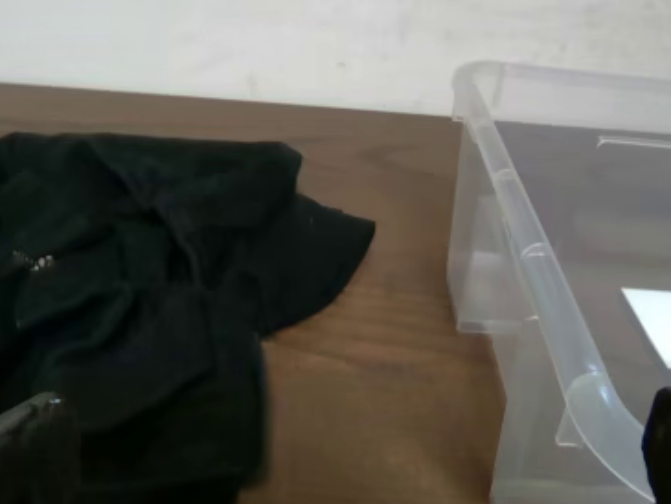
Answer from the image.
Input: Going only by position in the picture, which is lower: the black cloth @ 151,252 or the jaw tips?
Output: The jaw tips.
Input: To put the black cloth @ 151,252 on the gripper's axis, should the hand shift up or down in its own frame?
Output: Down.
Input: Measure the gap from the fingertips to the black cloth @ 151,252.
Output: 21.6 cm.
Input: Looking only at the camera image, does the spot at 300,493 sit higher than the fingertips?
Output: No.
